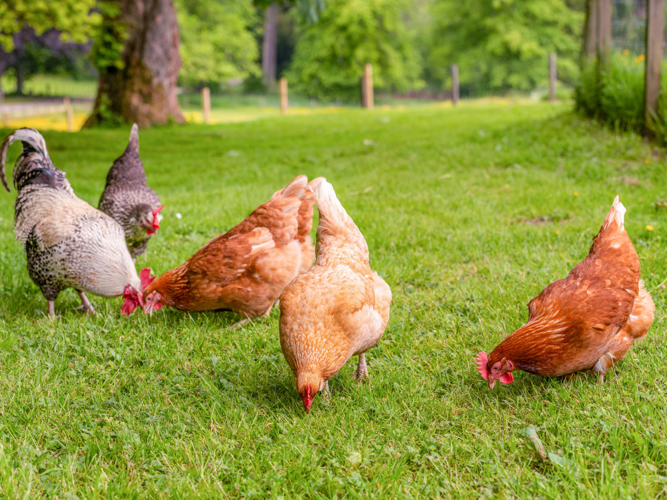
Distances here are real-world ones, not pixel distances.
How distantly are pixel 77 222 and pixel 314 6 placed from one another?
7.79 metres

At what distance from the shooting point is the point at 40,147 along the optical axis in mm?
4724

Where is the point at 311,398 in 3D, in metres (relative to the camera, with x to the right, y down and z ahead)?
(-0.11, 0.76, 2.73)

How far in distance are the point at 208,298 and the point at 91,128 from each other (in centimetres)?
1373

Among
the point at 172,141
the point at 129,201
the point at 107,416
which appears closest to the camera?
the point at 107,416

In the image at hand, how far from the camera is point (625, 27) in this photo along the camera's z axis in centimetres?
966

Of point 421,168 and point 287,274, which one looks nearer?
point 287,274

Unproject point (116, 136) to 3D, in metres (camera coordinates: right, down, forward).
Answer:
(-5.51, -2.88, 13.41)

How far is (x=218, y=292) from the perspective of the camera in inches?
154

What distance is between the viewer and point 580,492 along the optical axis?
7.34 feet

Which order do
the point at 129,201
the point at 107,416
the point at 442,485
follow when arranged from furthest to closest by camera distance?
the point at 129,201, the point at 107,416, the point at 442,485

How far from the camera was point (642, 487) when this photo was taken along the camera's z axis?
87.3 inches

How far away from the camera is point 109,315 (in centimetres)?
410

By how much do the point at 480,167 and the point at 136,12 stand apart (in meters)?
11.9

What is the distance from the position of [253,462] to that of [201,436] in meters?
0.35

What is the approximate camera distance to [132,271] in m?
4.20

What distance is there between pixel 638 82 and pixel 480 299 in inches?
245

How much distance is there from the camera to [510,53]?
39342mm

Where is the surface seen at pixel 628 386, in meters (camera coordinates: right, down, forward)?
(1.62, 0.75, 2.94)

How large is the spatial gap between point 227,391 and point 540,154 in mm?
7029

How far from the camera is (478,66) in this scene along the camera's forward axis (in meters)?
38.0

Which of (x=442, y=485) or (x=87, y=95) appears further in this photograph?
(x=87, y=95)

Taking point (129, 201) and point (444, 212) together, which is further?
point (444, 212)
